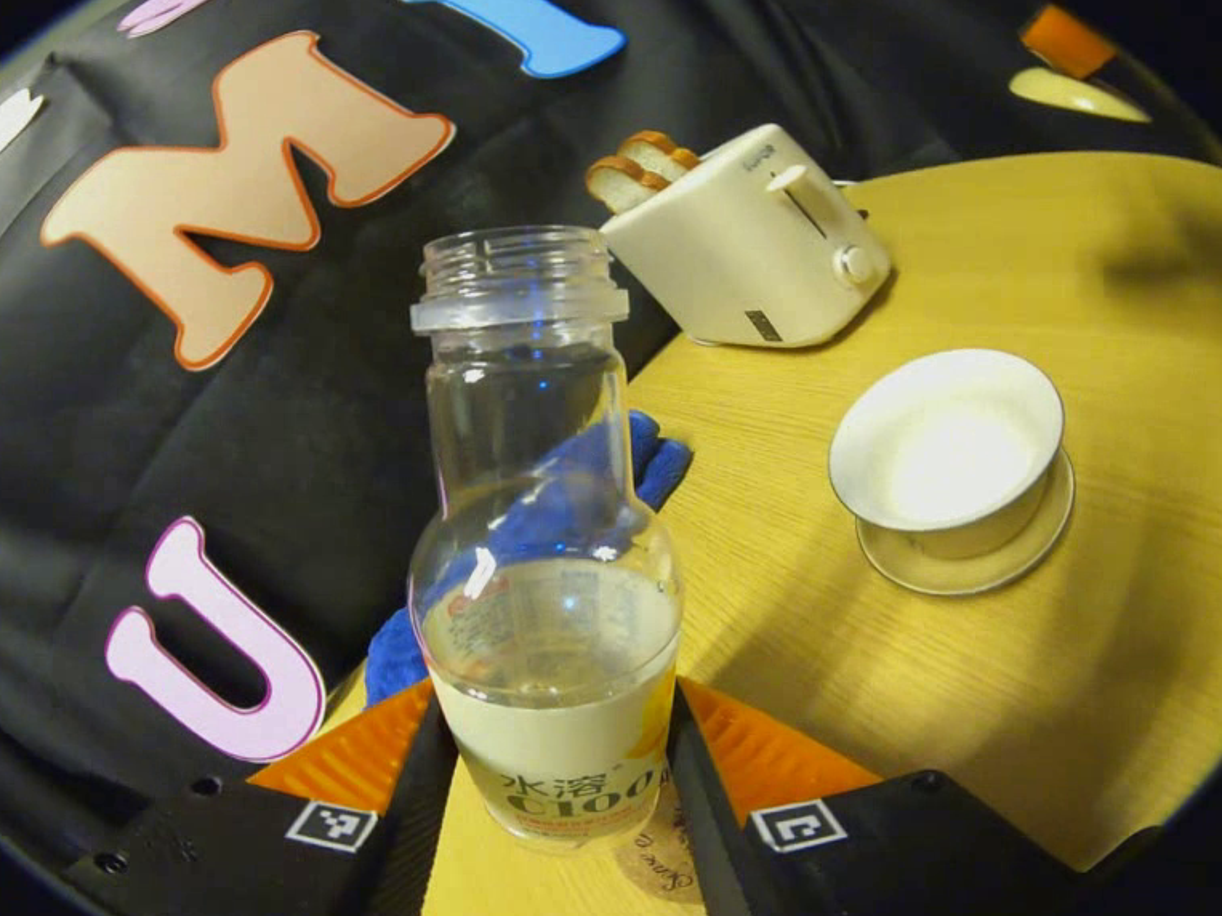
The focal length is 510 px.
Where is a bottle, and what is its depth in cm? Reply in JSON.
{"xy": [540, 566], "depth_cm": 8.7}
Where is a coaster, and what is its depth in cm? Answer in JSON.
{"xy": [945, 578], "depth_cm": 13.6}
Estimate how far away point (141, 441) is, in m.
0.376
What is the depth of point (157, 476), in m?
0.391
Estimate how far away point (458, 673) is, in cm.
9.2
